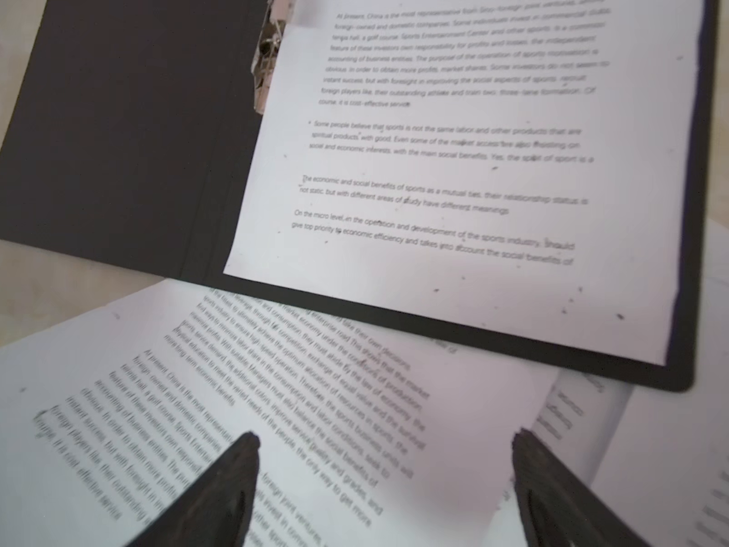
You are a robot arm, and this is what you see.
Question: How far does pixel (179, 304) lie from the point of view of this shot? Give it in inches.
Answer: 7.7

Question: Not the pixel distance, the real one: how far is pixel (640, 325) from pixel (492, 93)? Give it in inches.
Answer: 4.6

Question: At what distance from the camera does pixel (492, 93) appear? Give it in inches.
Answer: 5.8

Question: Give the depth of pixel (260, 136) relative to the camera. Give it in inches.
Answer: 7.4

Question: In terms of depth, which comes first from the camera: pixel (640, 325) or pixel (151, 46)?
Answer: pixel (640, 325)

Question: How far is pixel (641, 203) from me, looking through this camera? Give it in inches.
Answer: 4.7

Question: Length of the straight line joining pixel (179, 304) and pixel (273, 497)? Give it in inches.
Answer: 4.6

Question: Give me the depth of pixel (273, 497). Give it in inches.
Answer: 6.2

